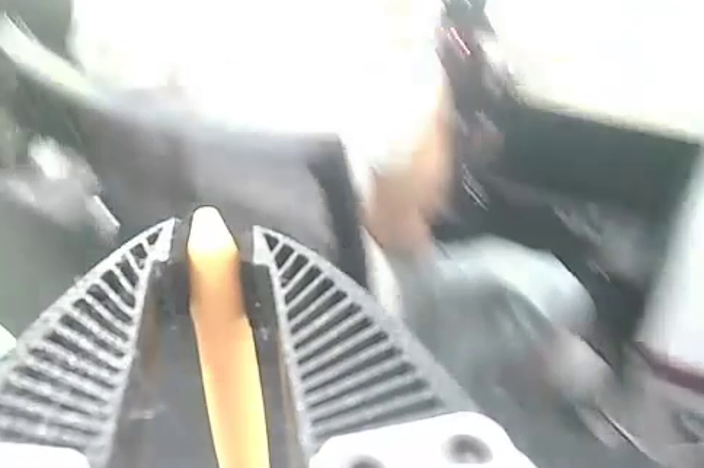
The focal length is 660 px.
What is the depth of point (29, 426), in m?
0.084
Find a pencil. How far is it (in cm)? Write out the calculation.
Location: (224, 374)
Endpoints: (199, 361), (255, 352)
Size in pixels = sqrt((255 - 199)^2 + (361 - 352)^2) = 57 px
Actual size ≈ 1.2 cm
Depth = focal length * actual size / size in pixels = 660 * 1.2 / 57 = 13.9 cm
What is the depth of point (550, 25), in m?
1.267
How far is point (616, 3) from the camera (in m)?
1.191
